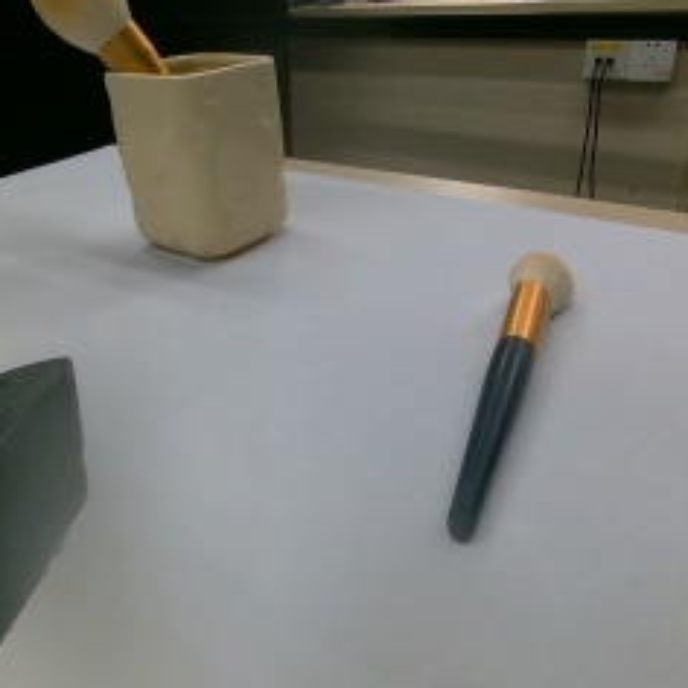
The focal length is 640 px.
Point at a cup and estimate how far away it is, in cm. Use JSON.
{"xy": [196, 115], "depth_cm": 34.2}
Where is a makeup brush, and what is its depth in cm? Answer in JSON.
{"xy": [97, 18], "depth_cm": 34.3}
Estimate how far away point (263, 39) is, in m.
1.326
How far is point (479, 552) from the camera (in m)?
0.187
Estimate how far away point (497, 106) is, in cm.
146.3
